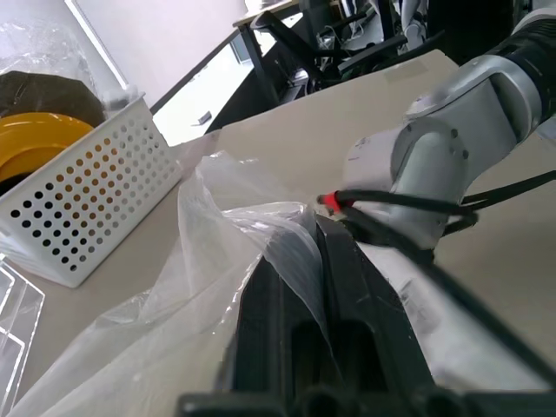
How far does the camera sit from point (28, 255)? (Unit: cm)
40.6 cm from the camera.
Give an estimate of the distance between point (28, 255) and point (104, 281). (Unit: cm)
~9.1 cm
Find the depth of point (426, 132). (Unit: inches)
It's roughly 7.9 in from the lens.
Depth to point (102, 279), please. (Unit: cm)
That's 43.4 cm.
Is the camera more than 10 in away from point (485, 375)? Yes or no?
no
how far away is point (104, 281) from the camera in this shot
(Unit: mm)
Approximately 429 mm.
